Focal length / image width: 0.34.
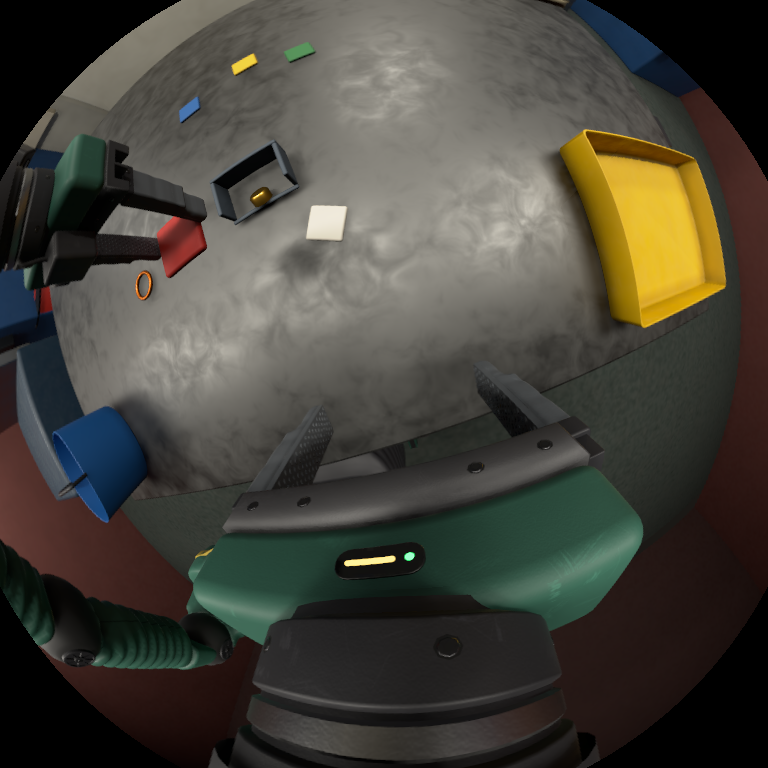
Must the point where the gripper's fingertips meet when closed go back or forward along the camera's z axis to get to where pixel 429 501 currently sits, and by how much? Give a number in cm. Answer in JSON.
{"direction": "back", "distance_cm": 12.7}

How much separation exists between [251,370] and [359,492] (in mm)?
445

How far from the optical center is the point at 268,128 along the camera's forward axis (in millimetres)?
282

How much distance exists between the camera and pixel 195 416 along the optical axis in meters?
0.484

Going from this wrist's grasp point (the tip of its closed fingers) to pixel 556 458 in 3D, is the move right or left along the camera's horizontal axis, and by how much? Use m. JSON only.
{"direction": "right", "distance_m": 0.032}

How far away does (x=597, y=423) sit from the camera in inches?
54.40

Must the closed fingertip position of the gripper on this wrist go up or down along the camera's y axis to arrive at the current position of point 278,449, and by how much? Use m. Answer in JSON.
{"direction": "down", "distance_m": 0.026}

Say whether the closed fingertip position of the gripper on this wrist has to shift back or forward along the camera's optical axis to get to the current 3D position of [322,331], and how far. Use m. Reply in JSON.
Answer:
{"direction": "forward", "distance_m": 0.228}

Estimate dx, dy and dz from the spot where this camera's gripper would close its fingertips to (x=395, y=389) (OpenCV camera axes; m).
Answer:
(0.008, -0.002, 0.256)

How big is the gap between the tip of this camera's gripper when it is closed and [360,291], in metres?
0.261

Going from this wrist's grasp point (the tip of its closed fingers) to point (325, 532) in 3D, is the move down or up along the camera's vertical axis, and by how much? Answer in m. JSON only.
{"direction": "down", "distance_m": 0.026}

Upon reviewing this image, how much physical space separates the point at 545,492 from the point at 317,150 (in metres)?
0.511

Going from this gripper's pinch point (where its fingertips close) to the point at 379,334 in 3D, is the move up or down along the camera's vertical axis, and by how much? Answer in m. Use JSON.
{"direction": "up", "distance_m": 0.090}

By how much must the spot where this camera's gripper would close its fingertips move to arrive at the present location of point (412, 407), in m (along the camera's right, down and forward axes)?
(0.038, 0.030, 0.266)

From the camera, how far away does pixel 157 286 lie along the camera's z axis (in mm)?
386

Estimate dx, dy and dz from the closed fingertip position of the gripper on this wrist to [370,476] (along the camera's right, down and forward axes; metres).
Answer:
(-0.016, 0.017, -0.110)

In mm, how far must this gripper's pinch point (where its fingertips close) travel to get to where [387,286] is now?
257

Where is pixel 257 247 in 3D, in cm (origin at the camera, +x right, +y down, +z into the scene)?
(-21.5, -23.1, 36.6)

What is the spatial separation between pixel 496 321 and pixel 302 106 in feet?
1.773

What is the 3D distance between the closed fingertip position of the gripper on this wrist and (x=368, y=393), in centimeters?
26.3
